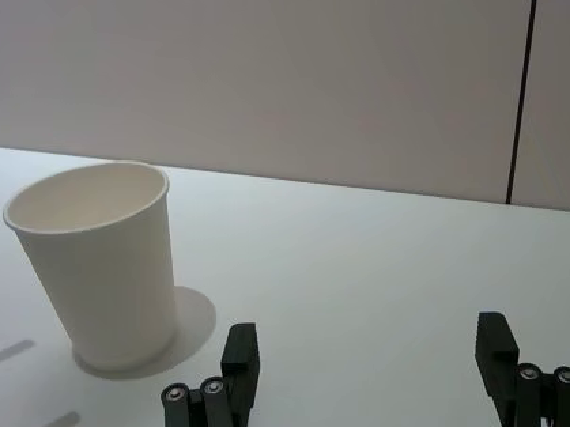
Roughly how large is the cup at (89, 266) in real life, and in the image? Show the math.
Actual size ≈ 12.6 cm
Endpoints: (84, 168), (96, 369)
Size in the image = √((96 - 84)² + (369 - 168)²) = 201 px
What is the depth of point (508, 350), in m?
0.145
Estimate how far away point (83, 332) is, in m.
0.317
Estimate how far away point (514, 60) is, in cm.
45.4
